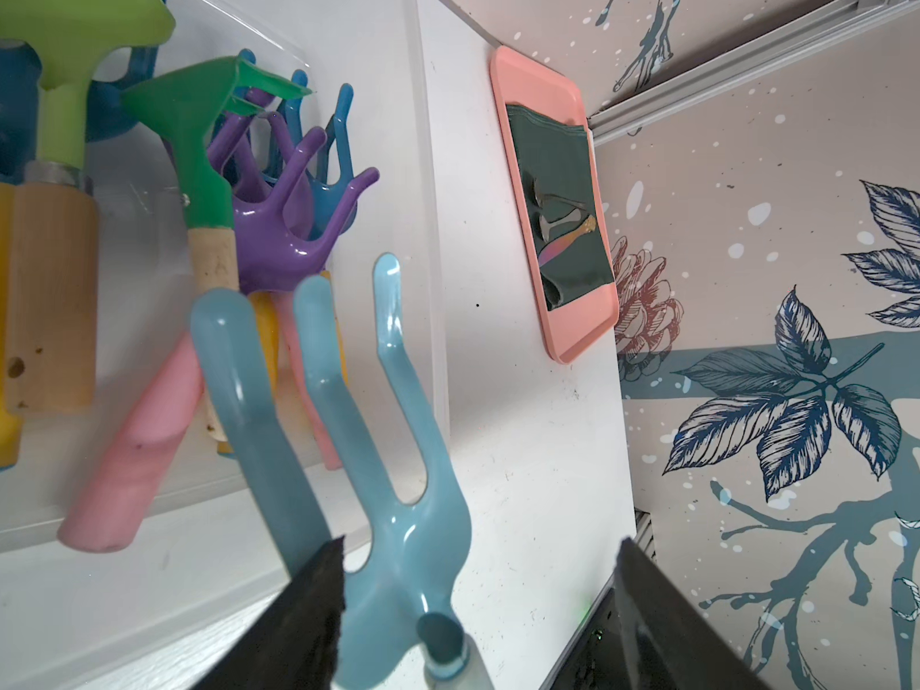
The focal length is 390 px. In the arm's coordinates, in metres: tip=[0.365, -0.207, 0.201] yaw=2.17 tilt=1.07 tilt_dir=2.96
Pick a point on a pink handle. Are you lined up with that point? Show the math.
Pink handle: pixel (100, 525)
Going straight down, the gripper lands at: (381, 530)
Offset right in the image ≈ -0.044 m
Offset up in the image ≈ -0.008 m
Image right, in the arm's axes = (cos(yaw), sin(yaw)) = (cos(2.17), sin(2.17)) = (-0.564, 0.826)
Image up, in the arm's axes = (-sin(yaw), cos(yaw)) = (-0.826, -0.564)
Move = offset right * image right + offset up * image up = -0.044 * (-0.564, 0.826) + (-0.008) * (-0.826, -0.564) = (0.031, -0.032) m
Goal = tip + move = (0.365, -0.207) + (0.031, -0.032) = (0.396, -0.239) m
Length of the move = sqrt(0.031^2 + (-0.032)^2) = 0.045 m
Lined up (within 0.02 m)? 0.045 >= 0.02, so no
